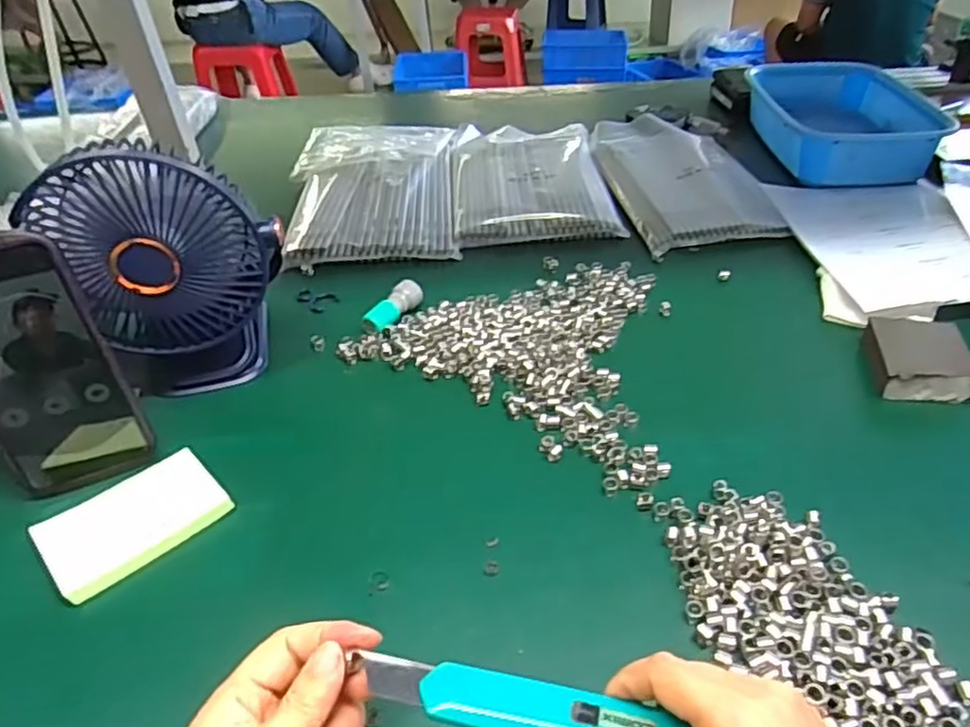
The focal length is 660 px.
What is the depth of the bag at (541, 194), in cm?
82.9
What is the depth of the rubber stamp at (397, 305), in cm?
59.1
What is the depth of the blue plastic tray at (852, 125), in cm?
91.7
